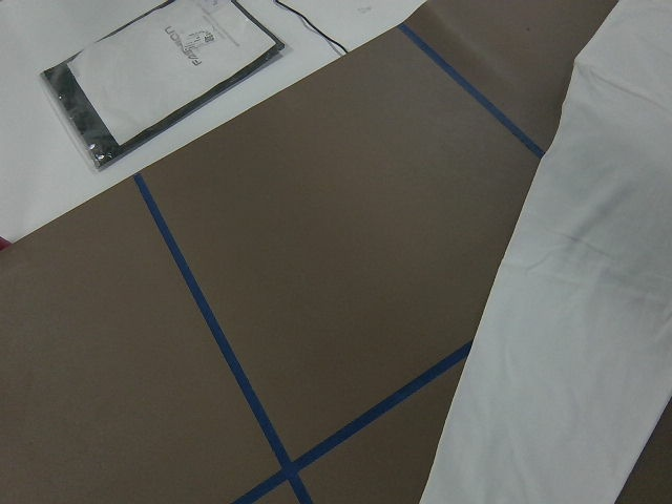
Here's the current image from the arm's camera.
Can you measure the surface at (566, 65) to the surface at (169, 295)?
approx 54.0 centimetres

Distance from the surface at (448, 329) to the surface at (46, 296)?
Straight line: 44.4 centimetres.

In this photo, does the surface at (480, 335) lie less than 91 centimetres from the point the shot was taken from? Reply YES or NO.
YES.

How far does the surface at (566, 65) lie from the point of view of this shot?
It's 59.2 centimetres away.

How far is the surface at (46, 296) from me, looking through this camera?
Roughly 55.1 centimetres.

